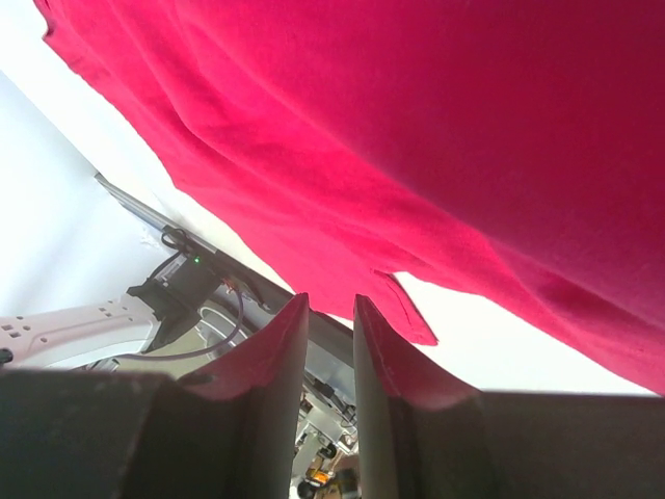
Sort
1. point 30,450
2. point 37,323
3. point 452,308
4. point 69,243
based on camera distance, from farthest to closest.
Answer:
point 69,243 → point 37,323 → point 452,308 → point 30,450

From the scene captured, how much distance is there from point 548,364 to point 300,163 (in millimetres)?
188

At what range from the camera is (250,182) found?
0.823 feet

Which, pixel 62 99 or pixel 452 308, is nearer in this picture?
pixel 452 308

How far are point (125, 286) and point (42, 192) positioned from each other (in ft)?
0.92

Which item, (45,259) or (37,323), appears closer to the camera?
(37,323)

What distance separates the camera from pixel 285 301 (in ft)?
1.66

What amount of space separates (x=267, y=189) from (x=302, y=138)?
6.7cm

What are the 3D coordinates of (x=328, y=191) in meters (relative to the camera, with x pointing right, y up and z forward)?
(-0.001, 0.035, 0.196)

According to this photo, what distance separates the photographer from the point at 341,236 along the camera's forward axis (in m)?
0.24

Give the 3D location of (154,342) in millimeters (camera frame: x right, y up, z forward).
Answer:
(-235, -107, 521)

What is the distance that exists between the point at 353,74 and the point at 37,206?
76.6cm

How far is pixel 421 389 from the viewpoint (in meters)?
0.08

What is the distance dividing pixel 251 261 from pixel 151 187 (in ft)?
0.52

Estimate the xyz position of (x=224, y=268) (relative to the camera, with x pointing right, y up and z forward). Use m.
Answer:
(-0.147, -0.009, 0.548)

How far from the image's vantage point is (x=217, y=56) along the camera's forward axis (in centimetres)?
16.7

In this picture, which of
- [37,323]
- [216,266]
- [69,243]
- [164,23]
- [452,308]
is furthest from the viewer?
[69,243]

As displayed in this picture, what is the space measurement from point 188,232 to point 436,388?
535 millimetres

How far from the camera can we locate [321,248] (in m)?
0.28

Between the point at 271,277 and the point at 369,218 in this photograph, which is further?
the point at 271,277

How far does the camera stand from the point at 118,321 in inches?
18.41

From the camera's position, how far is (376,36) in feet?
0.35

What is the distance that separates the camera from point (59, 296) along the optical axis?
776mm
